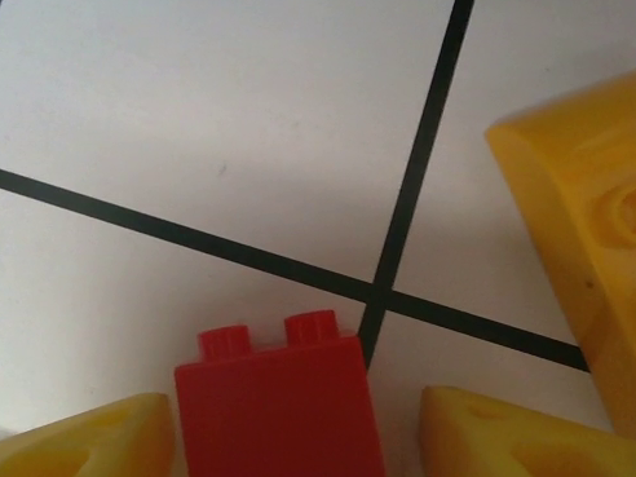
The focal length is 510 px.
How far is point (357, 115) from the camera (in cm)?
10.3
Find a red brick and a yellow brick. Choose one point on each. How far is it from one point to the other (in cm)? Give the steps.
Red brick: at (283, 437), depth ≈ 8.2 cm
Yellow brick: at (613, 288), depth ≈ 7.8 cm
Offset in the image plane ≈ 5.6 cm
Depth offset = 8.2 − 7.8 = 0.4 cm
Straight-line distance = √(offset in the image plane² + depth offset²) = √(5.6² + 0.4²) = 5.6 cm
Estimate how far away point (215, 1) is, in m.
0.108
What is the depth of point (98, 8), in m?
0.111
